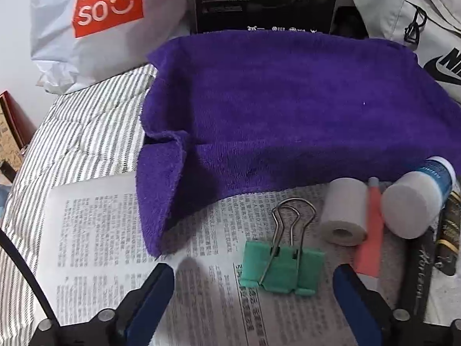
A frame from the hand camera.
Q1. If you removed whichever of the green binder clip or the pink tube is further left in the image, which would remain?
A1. The pink tube

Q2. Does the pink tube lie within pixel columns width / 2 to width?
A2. Yes

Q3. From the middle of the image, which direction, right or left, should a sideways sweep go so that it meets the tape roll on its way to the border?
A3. Right

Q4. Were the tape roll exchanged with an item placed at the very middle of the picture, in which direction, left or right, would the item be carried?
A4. Right

